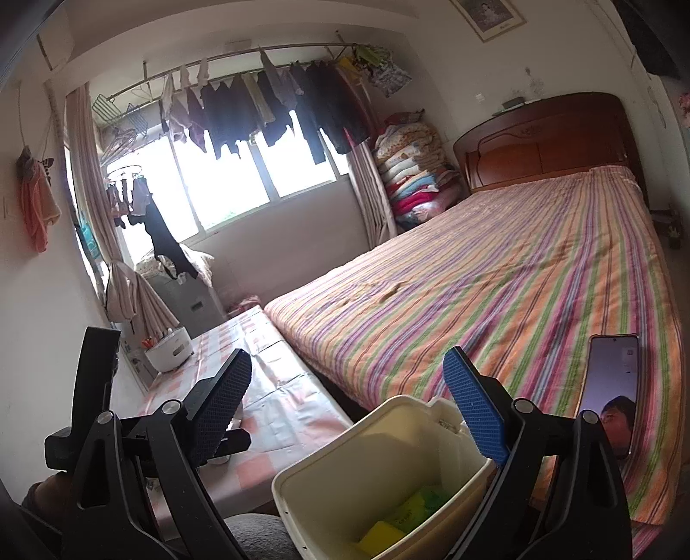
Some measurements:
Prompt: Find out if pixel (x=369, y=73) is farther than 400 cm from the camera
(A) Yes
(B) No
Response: B

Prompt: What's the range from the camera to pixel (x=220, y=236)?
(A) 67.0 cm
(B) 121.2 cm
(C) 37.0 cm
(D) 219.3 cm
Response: D

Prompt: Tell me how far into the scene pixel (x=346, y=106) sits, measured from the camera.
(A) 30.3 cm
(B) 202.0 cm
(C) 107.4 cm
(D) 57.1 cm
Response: B

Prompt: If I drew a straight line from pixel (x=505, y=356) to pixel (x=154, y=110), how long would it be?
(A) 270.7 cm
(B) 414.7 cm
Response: A

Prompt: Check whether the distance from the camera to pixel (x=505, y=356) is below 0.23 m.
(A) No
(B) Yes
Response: A

